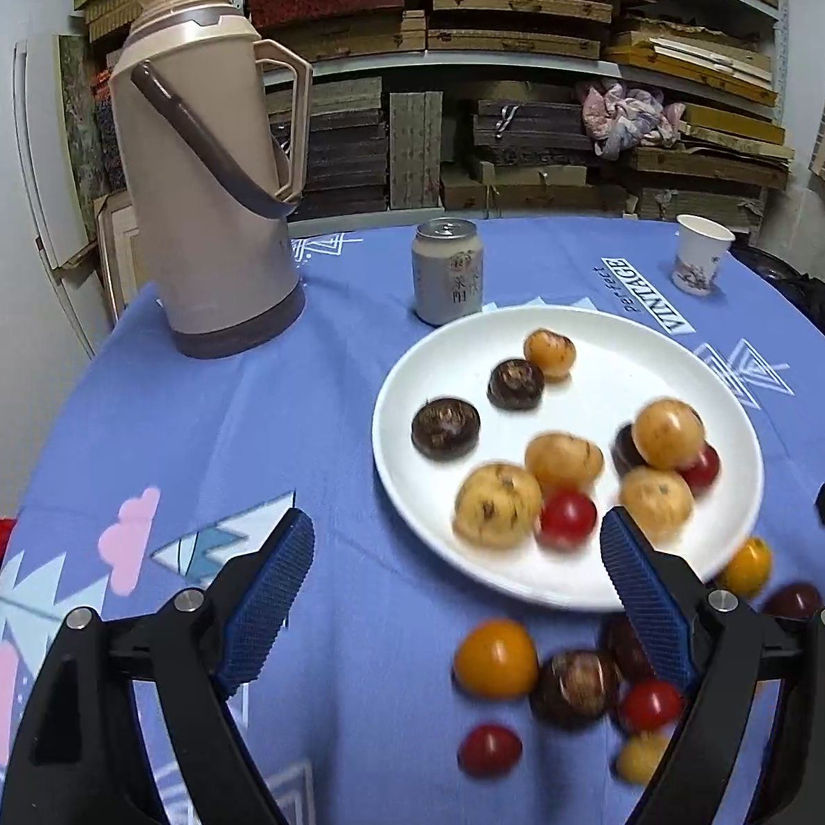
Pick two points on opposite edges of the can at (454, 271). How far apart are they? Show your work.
Physical span ≈ 6.1 cm
Opposite edges: (413, 271), (482, 271)
Apparent span = 482 - 413 = 69 px
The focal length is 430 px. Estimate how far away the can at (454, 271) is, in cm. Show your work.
Distance from the camera = focal length × physical span / apparent span = 430 × 6.1 / 69 = 38.0 cm
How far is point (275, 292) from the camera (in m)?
0.388
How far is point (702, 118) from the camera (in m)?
1.038
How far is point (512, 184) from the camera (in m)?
1.240
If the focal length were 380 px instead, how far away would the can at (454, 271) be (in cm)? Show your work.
Distance from the camera = focal length × physical span / apparent span = 380 × 6.1 / 69 = 33.6 cm
